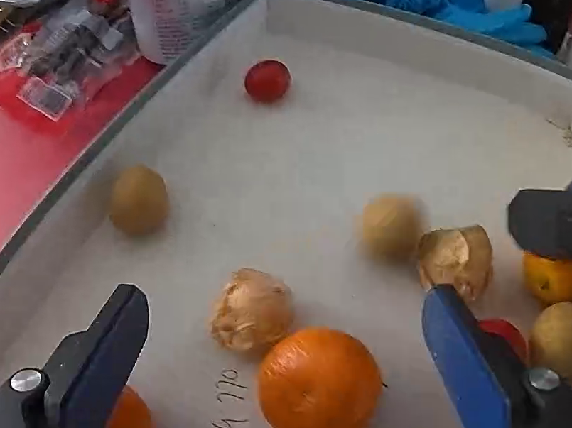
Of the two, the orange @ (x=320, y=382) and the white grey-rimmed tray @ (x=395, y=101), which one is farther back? white grey-rimmed tray
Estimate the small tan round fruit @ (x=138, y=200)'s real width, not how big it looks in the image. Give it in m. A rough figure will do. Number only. 0.02
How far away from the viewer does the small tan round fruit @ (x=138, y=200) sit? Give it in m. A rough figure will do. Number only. 0.16
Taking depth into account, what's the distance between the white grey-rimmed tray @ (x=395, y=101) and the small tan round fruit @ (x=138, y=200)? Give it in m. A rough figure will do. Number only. 0.14
